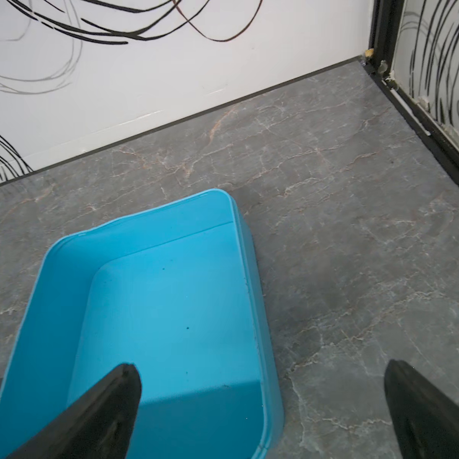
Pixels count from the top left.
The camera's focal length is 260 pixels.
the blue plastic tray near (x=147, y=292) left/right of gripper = left
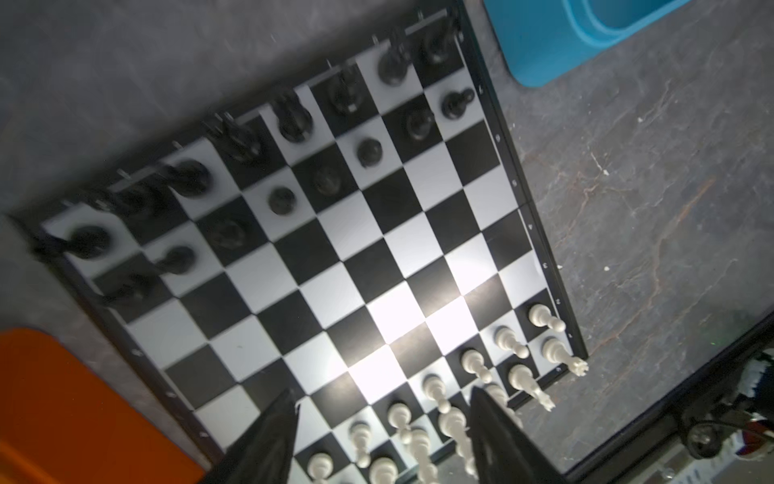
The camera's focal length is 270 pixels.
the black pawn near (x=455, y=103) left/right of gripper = right
